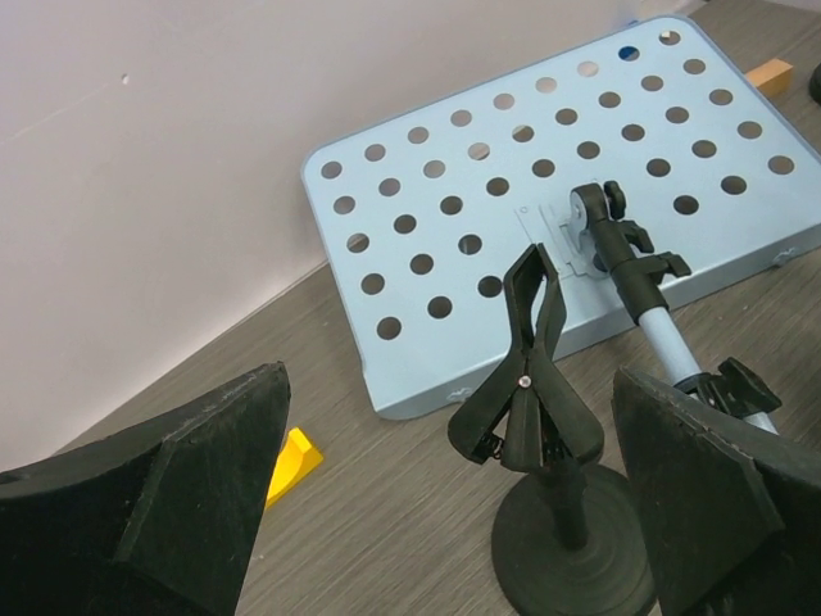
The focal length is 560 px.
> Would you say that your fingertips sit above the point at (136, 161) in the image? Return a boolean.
False.
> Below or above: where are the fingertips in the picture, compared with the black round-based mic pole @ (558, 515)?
Above.
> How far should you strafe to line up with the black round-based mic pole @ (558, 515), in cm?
Right 6 cm.
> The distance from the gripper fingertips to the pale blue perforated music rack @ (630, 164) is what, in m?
0.38 m.
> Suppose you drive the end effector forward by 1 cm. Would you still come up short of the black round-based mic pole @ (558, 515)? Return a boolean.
True
